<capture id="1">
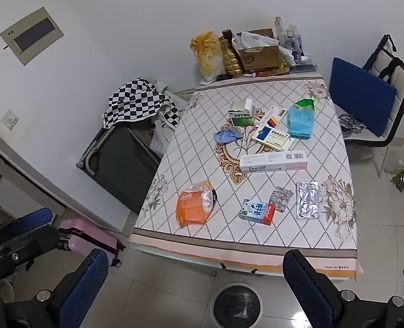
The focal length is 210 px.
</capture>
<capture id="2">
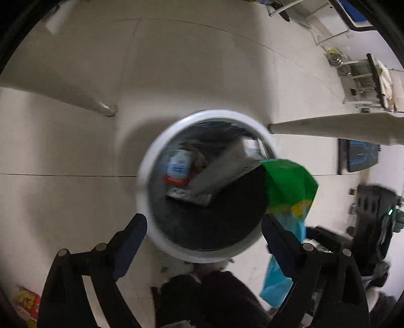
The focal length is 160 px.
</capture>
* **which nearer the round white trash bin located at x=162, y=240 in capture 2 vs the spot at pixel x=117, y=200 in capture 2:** round white trash bin located at x=162, y=240 in capture 2
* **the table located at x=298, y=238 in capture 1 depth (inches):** 17.8
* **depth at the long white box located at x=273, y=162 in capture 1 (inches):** 23.3
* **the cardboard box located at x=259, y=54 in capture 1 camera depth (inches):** 35.0
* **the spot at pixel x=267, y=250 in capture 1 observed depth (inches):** 18.2
